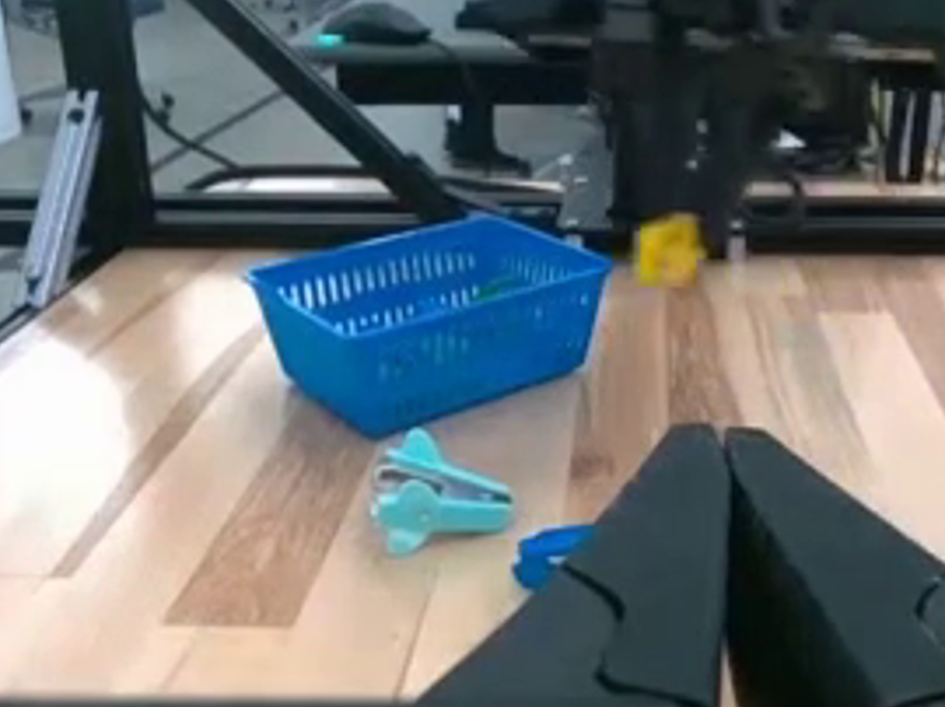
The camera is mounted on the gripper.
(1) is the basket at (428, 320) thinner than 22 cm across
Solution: Yes
